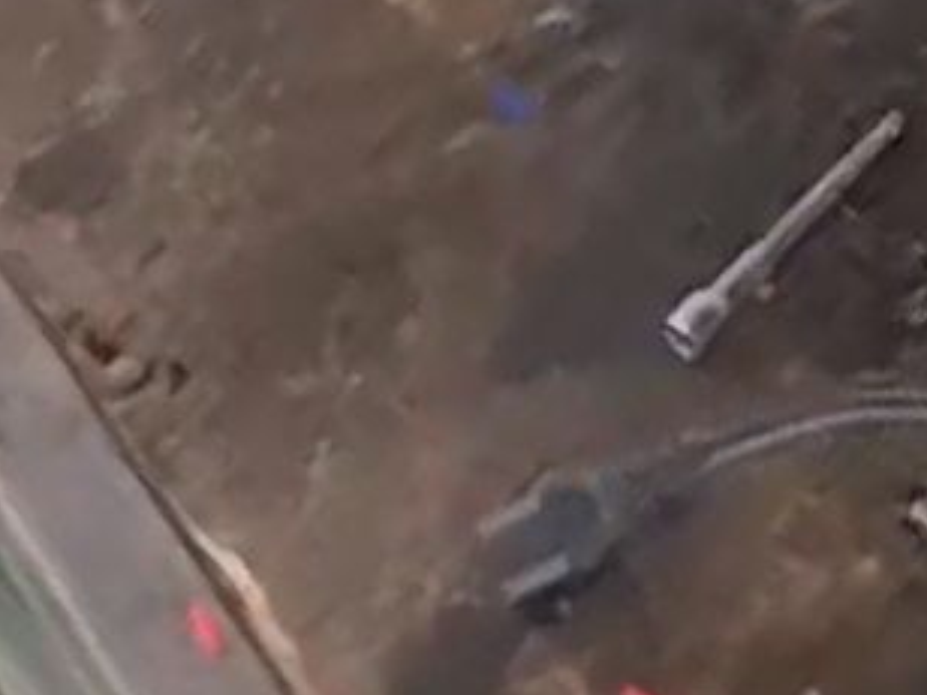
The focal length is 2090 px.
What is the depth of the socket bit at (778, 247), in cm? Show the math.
Opposite edges: (899, 112), (670, 350)
True size ≈ 9.5 cm
Size in the image = √((899 − 670)² + (350 − 112)²) = 330 px
Depth = focal length × true size / size in the image = 2090 × 9.5 / 330 = 60.2 cm
